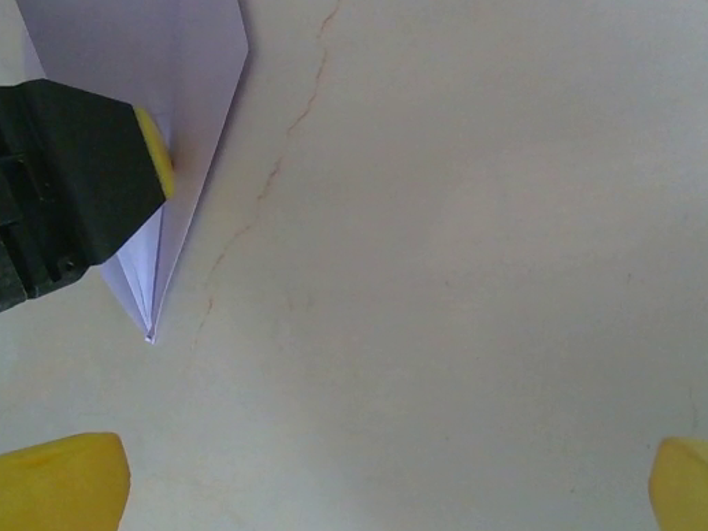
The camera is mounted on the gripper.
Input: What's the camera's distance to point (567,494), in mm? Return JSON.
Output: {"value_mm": 149}
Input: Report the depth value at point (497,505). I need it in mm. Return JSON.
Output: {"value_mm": 161}
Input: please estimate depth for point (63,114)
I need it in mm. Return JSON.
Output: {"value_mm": 172}
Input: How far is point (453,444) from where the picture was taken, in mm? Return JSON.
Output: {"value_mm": 168}
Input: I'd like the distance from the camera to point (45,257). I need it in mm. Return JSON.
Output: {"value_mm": 169}
